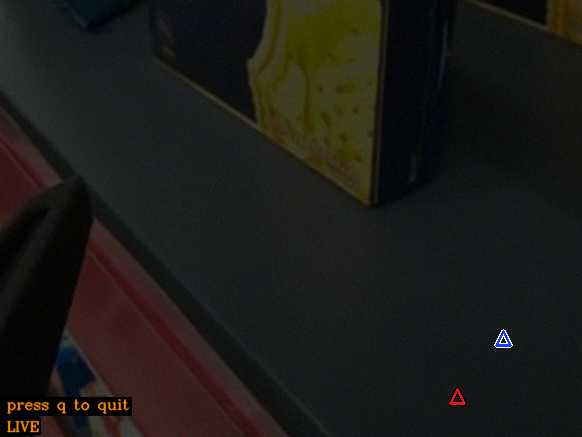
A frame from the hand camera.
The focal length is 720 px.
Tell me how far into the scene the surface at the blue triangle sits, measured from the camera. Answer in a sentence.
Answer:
The camera depth at the surface at the blue triangle is 24.2 centimetres.
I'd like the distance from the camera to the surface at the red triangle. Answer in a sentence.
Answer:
In camera coordinates, the surface at the red triangle has a depth of 22.5 centimetres.
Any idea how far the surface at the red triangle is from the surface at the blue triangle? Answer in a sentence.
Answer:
The surface at the red triangle and the surface at the blue triangle sit about 3.0 centimetres from each other.
